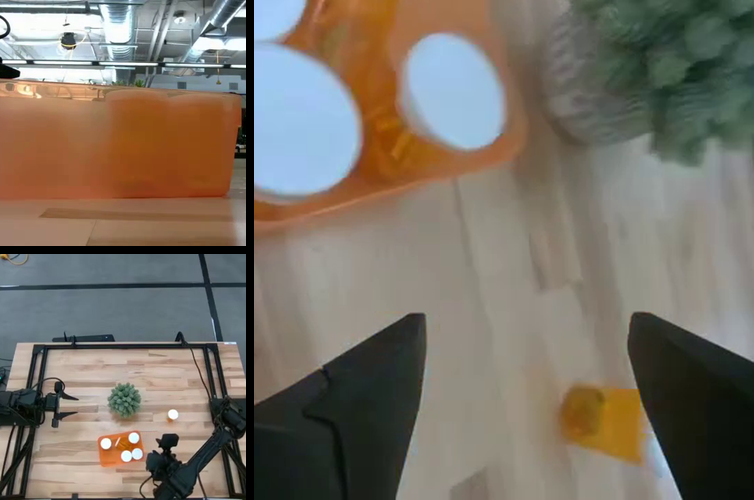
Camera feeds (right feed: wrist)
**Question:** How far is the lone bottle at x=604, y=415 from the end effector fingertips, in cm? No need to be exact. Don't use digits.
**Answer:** Eighteen centimetres

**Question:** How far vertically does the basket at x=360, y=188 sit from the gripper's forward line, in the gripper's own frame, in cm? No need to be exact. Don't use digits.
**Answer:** Up: one centimetre

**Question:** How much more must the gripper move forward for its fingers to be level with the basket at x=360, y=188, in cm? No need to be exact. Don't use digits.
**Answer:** Eleven centimetres

